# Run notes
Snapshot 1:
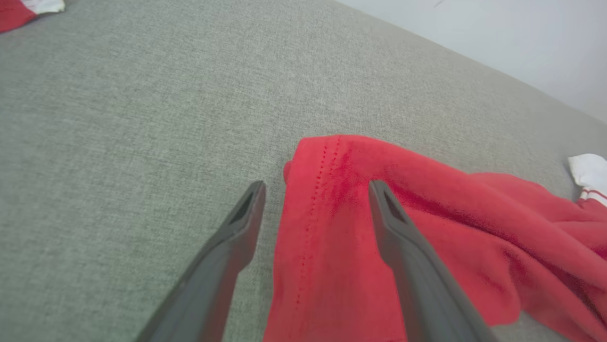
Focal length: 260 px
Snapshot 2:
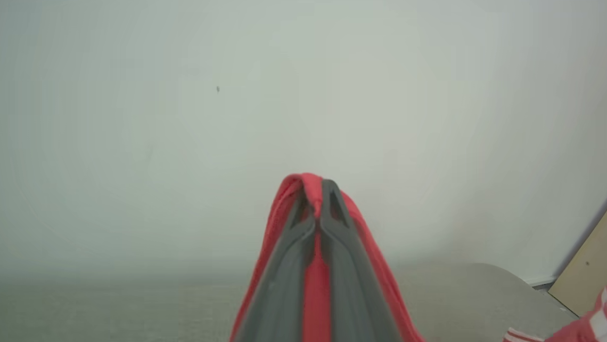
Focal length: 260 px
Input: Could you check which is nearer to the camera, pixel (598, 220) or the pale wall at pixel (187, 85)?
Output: The pale wall at pixel (187, 85), I think.
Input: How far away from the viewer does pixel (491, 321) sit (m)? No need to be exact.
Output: Roughly 0.41 m.
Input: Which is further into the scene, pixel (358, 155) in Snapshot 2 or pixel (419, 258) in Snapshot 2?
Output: Pixel (419, 258) in Snapshot 2 is more distant.
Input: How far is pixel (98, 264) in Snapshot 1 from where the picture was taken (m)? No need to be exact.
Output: 0.11 m, roughly.
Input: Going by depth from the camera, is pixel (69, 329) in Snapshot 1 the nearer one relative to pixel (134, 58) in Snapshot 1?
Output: yep
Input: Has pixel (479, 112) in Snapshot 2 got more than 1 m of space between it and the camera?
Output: nope
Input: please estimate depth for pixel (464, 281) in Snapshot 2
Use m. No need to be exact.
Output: That's 0.52 m.
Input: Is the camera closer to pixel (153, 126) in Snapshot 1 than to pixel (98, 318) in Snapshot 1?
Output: nope
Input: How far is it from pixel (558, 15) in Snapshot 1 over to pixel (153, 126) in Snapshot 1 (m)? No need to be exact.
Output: Around 0.65 m.
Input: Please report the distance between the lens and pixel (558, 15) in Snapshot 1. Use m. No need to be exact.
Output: Maybe 0.42 m.
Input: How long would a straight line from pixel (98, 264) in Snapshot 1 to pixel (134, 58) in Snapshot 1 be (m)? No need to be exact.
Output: Looks like 0.12 m.
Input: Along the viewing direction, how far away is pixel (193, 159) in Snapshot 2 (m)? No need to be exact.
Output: It's roughly 0.42 m from the lens.
